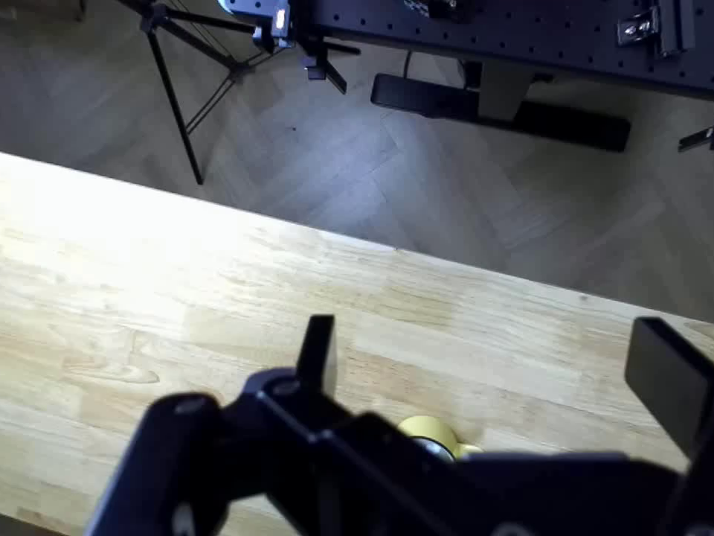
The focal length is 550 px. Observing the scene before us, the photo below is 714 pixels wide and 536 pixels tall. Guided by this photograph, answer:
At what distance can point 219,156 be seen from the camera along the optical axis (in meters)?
1.443

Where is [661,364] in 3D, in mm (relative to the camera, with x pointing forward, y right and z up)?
(137, 79, -25)

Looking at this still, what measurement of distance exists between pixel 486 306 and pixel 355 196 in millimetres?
780

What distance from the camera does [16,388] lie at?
80.0cm

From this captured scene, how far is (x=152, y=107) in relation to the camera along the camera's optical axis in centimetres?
149.4

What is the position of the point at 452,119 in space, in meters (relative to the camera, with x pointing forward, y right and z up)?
(1.318, 0.233, 0.361)

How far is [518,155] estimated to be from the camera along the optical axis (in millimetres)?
1302

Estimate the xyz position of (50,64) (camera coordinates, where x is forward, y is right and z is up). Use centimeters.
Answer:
(154.3, -83.9, 55.8)

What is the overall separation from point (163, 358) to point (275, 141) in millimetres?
799

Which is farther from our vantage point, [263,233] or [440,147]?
[440,147]

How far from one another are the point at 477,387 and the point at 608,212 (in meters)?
0.799

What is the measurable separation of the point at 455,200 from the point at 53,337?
35.78 inches

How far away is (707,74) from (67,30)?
155.8 cm

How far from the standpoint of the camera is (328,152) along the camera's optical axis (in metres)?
1.389

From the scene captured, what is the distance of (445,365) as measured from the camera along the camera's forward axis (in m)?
0.677

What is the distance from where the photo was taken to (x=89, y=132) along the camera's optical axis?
5.049 ft

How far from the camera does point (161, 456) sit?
94 mm

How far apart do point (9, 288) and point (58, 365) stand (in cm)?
12.8

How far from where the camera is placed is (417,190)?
4.449 feet

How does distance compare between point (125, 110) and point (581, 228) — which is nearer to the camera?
point (581, 228)

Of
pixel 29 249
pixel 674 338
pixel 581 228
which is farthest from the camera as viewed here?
pixel 581 228

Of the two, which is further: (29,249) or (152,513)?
(29,249)

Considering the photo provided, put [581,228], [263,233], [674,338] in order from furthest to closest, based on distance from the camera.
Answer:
1. [581,228]
2. [263,233]
3. [674,338]
